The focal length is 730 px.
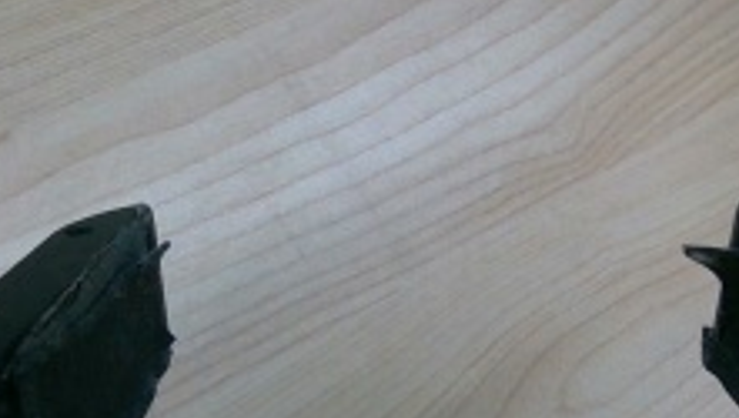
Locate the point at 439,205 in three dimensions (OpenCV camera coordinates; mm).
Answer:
(18, -1, 188)

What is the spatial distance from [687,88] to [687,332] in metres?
0.076

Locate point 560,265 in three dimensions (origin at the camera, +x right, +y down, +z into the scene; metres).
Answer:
(0.048, 0.015, 0.182)

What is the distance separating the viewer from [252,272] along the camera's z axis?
0.575 feet

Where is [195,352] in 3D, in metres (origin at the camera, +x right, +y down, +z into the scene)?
(-0.040, 0.033, 0.165)

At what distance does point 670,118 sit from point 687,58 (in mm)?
24

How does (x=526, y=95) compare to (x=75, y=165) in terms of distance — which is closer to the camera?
(x=75, y=165)

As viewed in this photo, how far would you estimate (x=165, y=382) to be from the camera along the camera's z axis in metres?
0.162

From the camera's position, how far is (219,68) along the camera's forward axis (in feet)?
0.660

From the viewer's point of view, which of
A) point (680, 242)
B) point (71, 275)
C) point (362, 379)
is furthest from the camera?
point (680, 242)

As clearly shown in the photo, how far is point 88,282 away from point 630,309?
0.447 feet

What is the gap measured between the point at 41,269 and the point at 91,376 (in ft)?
0.047

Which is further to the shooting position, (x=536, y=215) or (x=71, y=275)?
(x=536, y=215)

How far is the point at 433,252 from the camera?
181 millimetres

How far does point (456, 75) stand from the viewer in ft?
0.679

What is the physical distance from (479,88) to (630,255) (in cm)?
6.2

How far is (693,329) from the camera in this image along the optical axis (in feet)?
0.582

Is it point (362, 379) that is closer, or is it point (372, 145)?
point (362, 379)

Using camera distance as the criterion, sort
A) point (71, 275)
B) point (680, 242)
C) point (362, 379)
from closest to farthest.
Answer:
point (71, 275)
point (362, 379)
point (680, 242)

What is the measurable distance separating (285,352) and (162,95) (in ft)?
0.255

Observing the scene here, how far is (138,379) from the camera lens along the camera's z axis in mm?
96

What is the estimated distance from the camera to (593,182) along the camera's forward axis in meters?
0.195

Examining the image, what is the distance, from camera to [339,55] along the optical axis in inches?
8.14
